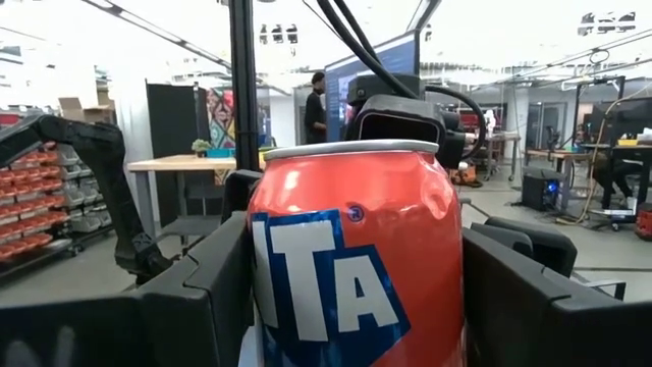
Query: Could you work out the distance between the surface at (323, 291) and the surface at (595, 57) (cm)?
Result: 653 cm or so.
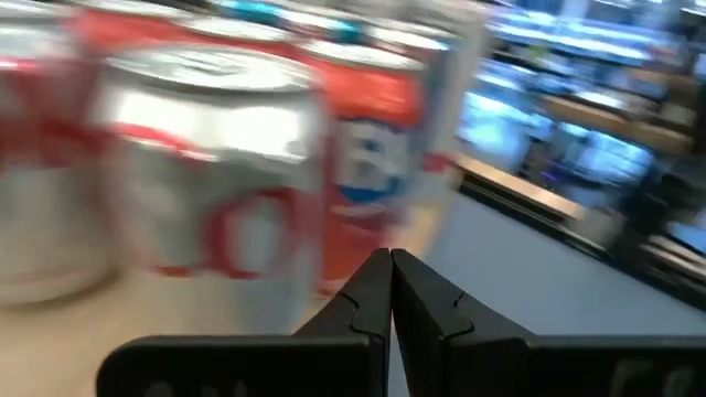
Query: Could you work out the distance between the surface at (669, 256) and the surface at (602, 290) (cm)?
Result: 10 cm or so.
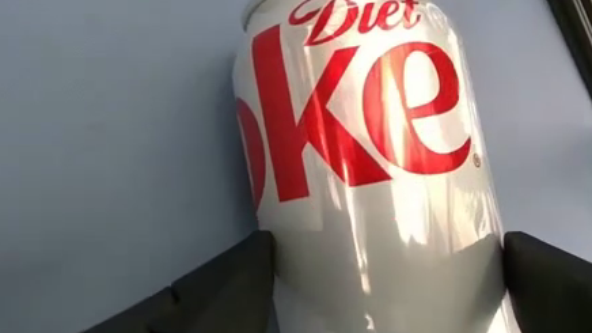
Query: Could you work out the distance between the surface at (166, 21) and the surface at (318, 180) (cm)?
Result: 8 cm or so.
